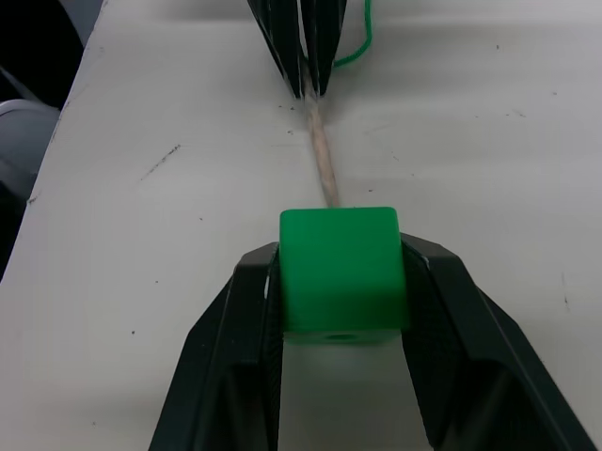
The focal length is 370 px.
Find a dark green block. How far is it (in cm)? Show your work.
Location: (340, 269)
Edges: (281, 278), (404, 269)
Apparent size = √((404 - 281)² + (278 - 269)²) = 123 px
Actual size ≈ 2.6 cm
Depth = focal length × actual size / apparent size = 370 × 2.6 / 123 = 7.8 cm
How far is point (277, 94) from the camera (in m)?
0.134
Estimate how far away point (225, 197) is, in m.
0.118
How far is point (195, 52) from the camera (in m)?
0.146
